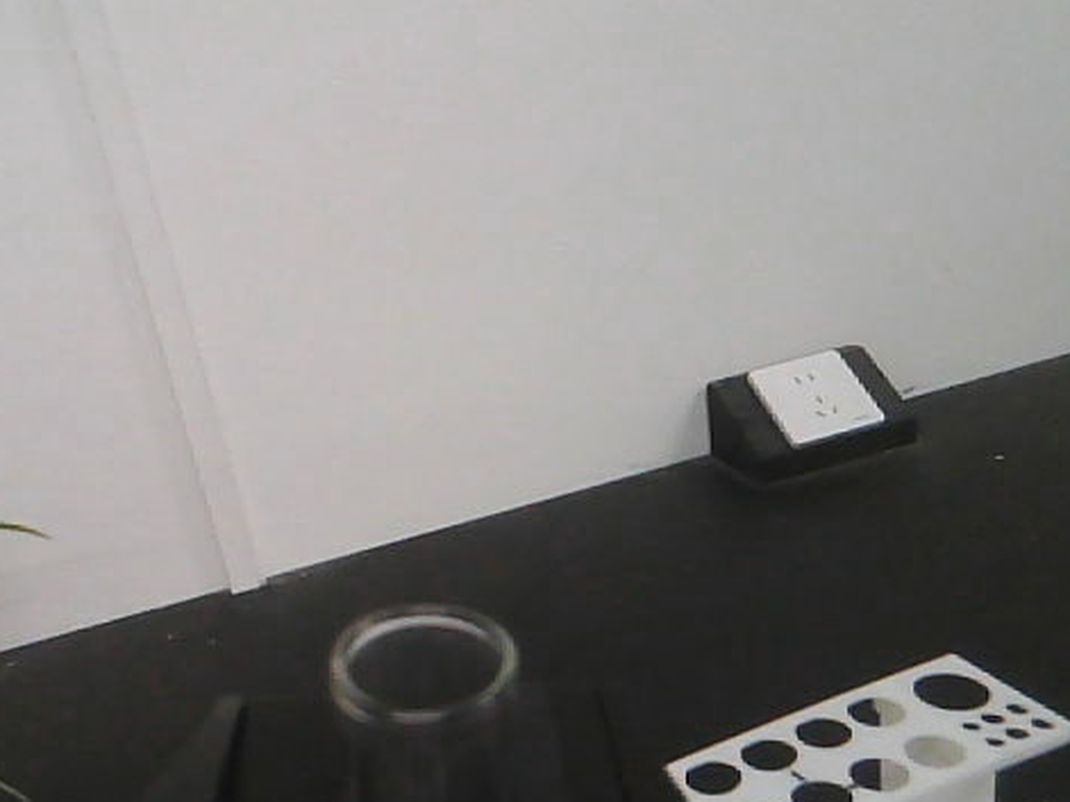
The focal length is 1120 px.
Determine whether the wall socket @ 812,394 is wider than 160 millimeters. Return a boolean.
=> false
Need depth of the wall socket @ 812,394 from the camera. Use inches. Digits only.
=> 38
